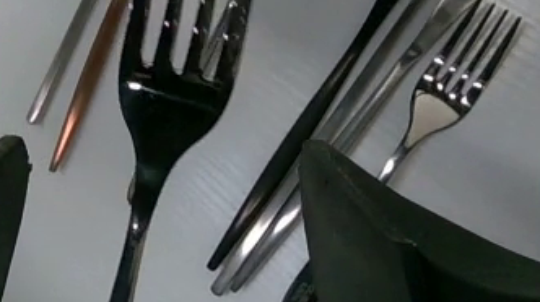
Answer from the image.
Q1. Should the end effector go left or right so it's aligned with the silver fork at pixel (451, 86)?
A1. Right.

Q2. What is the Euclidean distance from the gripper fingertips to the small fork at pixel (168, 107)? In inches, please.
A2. Approximately 0.5 in.

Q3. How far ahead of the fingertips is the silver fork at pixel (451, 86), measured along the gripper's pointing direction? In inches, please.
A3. Approximately 3.2 in.

